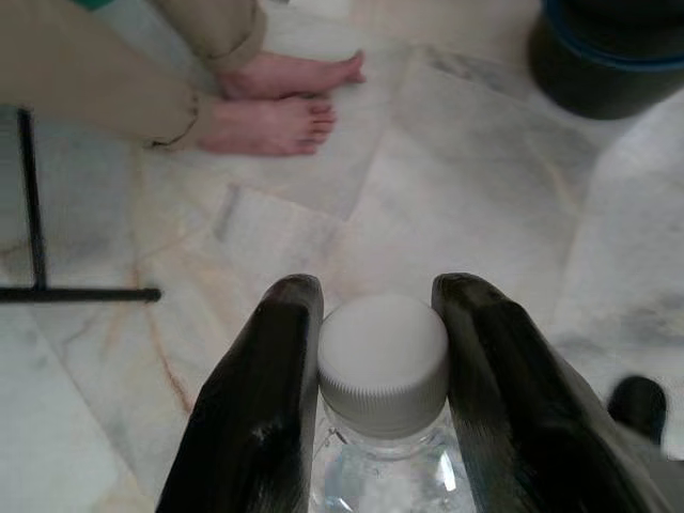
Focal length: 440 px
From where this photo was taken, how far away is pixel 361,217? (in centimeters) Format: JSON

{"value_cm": 67.3}

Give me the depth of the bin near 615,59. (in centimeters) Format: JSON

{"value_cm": 51.6}

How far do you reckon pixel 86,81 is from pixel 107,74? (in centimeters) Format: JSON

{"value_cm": 2.3}

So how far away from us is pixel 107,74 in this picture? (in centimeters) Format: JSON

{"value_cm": 42.0}

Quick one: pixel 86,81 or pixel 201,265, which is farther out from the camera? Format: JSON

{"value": "pixel 201,265"}

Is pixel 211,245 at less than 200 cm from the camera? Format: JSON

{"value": true}

